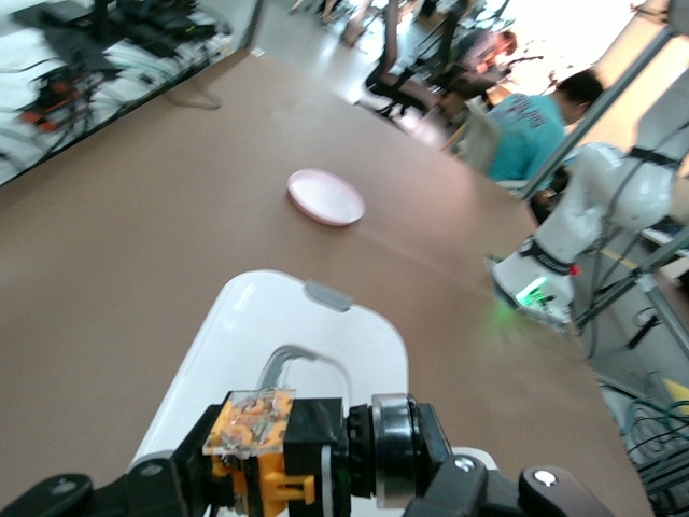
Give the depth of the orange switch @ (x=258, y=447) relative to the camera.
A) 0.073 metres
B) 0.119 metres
B)
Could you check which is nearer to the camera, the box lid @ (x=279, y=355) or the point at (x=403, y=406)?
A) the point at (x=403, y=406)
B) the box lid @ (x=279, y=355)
A)
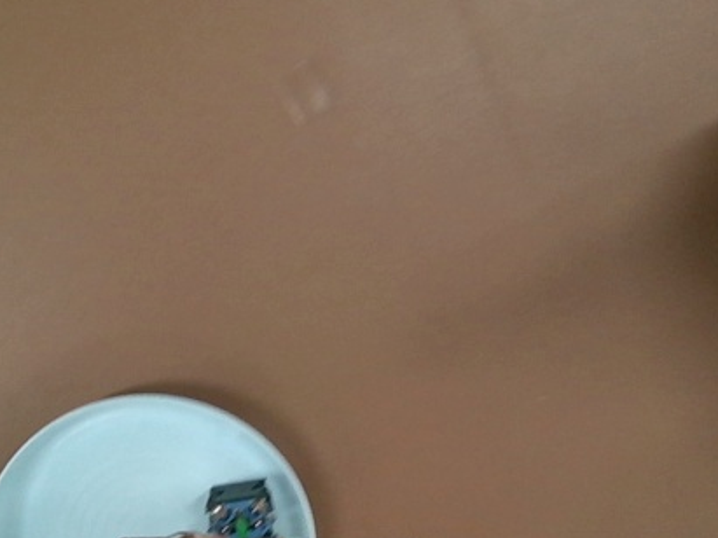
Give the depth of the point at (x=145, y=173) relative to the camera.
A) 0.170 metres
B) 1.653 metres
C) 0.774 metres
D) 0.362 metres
D)
